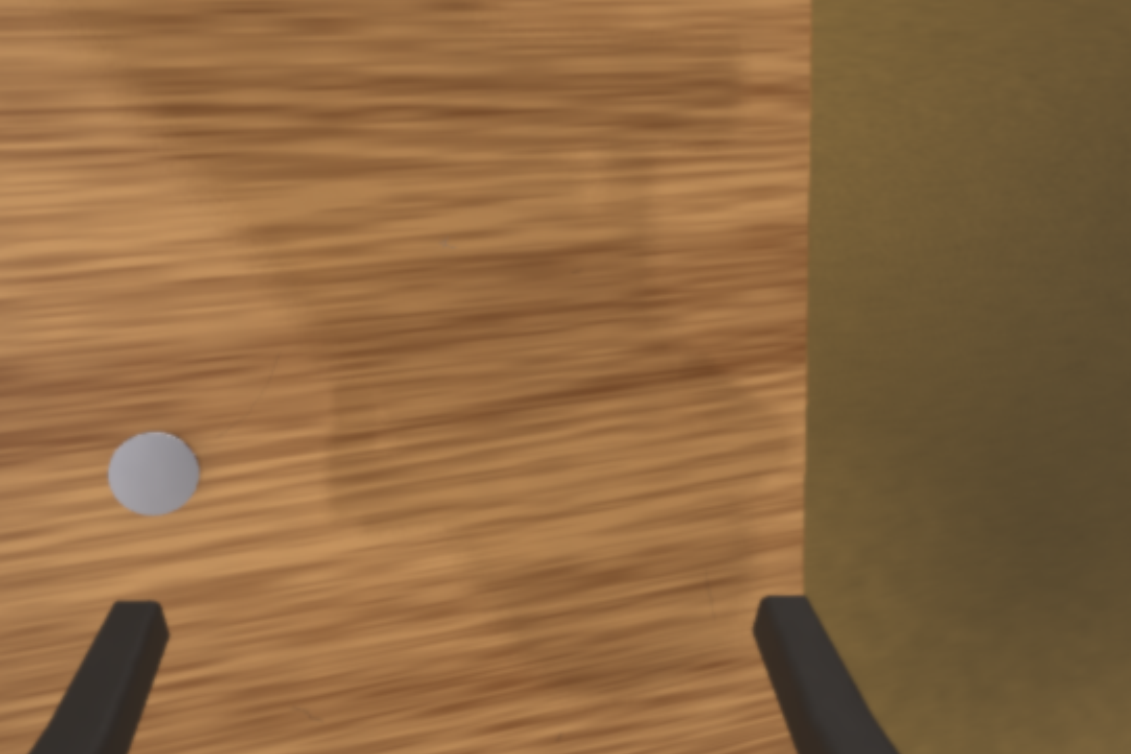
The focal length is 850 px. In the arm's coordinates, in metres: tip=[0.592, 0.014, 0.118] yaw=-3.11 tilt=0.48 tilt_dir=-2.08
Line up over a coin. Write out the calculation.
Coin: pixel (153, 473)
Spot straight below the gripper: (351, 433)
Gap right in the image: about -0.056 m
Gap up in the image: about -0.007 m
Image right, in the arm's axes = (cos(yaw), sin(yaw)) = (cos(-3.11), sin(-3.11)) = (-1.000, -0.032)
Image up, in the arm's axes = (-sin(yaw), cos(yaw)) = (0.032, -1.000)
Move = gap right * image right + gap up * image up = -0.056 * (-1.000, -0.032) + (-0.007) * (0.032, -1.000) = (0.056, 0.009) m
Goal = tip + move = (0.592, 0.014) + (0.056, 0.009) = (0.648, 0.023) m
Distance to move = sqrt(0.056^2 + 0.009^2) = 0.057 m
Already lined up (within 0.02 m)? 0.057 >= 0.02, so no
